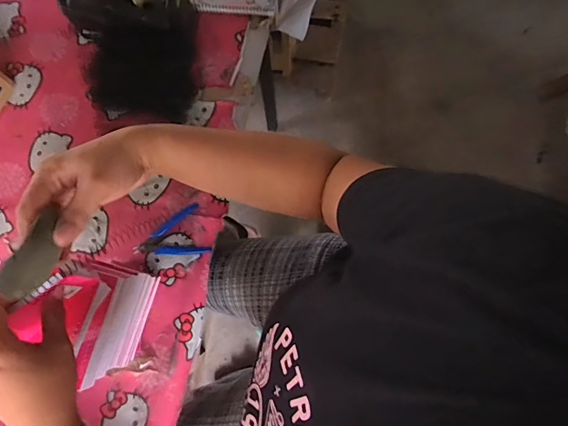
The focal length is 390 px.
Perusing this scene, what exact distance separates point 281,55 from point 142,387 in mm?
1064

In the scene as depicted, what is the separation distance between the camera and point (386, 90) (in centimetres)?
145.6

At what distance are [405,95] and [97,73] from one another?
123.0 cm

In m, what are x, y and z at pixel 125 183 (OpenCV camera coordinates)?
(-0.144, -0.027, 0.351)

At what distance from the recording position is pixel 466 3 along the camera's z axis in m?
1.274

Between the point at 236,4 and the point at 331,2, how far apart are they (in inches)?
35.14

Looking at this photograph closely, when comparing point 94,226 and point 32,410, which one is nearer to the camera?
point 32,410

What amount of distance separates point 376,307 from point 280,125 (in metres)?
1.252

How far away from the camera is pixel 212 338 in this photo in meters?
1.272

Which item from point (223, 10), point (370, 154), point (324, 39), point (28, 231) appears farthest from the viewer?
point (370, 154)

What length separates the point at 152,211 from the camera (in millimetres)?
647

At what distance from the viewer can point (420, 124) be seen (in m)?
1.609

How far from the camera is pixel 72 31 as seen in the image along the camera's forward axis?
712 mm

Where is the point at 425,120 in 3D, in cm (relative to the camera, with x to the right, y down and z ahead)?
(58.0, -37.9, 158.7)

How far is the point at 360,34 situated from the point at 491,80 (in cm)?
50.6

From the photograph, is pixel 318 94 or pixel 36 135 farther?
pixel 318 94

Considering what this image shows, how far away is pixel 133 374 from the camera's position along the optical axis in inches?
22.99

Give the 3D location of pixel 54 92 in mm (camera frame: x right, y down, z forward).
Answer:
(-409, -215, 688)

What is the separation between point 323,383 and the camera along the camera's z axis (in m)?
0.283

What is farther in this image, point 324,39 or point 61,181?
point 324,39

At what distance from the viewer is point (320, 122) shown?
4.818ft

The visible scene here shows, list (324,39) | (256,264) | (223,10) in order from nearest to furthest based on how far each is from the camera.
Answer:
(256,264), (223,10), (324,39)

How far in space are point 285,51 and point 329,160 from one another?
0.964 metres
